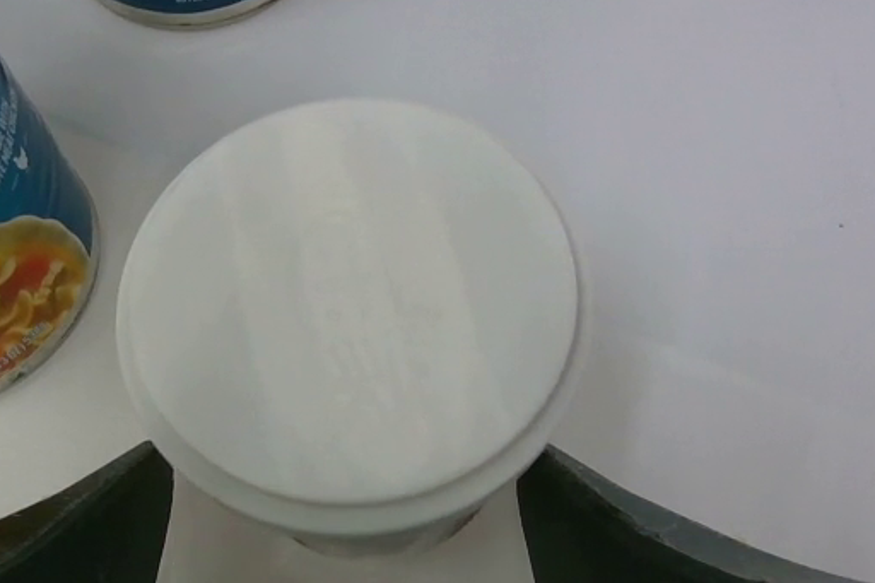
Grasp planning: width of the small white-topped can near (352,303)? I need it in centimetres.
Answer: 6.3
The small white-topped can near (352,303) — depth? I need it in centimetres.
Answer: 8.8
